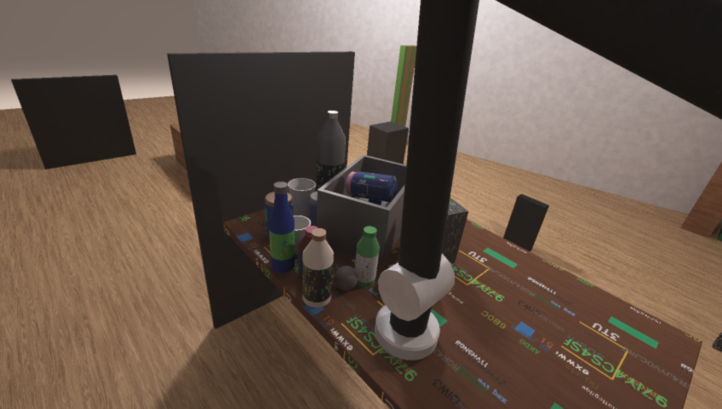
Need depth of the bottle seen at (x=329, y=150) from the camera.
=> Approx. 1077 millimeters.
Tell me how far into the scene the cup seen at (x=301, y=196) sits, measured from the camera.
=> Approx. 1062 millimeters.
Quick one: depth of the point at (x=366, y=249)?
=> Approx. 813 millimeters.
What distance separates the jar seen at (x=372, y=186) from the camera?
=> Approx. 965 millimeters.
